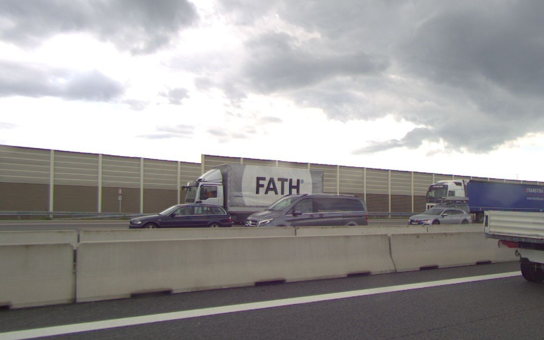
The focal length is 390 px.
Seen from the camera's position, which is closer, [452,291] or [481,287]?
[452,291]

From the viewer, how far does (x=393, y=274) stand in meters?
7.58

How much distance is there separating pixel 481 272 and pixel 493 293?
861 millimetres

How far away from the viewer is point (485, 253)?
593 centimetres

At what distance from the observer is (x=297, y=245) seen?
7363 millimetres

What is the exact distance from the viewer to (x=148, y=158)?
42.1 m

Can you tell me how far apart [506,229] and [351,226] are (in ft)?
28.3

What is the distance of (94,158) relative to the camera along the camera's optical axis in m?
38.9

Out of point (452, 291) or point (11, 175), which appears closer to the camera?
point (452, 291)

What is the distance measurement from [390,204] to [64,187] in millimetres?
35982

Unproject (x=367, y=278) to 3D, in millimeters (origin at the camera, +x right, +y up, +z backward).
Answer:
(1845, -2008, -7403)

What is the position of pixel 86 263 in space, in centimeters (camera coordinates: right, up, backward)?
(-264, -130, -569)

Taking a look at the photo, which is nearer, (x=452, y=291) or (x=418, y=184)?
(x=452, y=291)

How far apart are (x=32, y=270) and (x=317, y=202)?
1140cm

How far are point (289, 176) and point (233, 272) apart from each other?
54.3ft

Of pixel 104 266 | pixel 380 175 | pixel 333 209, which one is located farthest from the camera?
pixel 380 175

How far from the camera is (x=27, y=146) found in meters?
35.8

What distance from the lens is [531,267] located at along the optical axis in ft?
15.9

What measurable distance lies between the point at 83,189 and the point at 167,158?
8945 millimetres

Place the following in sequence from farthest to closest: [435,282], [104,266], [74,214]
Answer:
[74,214] → [435,282] → [104,266]

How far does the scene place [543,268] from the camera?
4.74m

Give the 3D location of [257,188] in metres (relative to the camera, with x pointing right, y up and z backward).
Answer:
(-0.82, -1.02, -22.19)

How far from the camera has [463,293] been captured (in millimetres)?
6047
